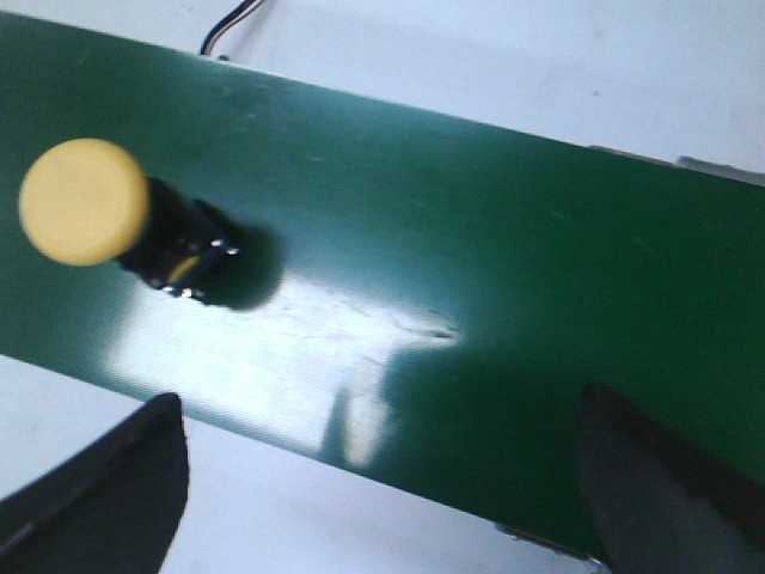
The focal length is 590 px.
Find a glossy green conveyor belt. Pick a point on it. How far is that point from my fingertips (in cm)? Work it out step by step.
Where the fingertips would meet: pixel (393, 434), depth ≈ 11.7 cm
Glossy green conveyor belt: pixel (445, 272), depth ≈ 23.1 cm
Ahead = object depth - fingertip depth = 23.1 - 11.7 = 11.4 cm
Right of the fingertips ≈ 2.3 cm
Down from the fingertips ≈ -3.2 cm
Straight-line distance = sqrt(ahead^2 + right^2 + down^2) = sqrt(11.4^2 + 2.3^2 + (-3.2)^2) = 12.1 cm
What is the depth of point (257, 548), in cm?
28.9
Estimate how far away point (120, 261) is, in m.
0.194
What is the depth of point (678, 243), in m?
0.223
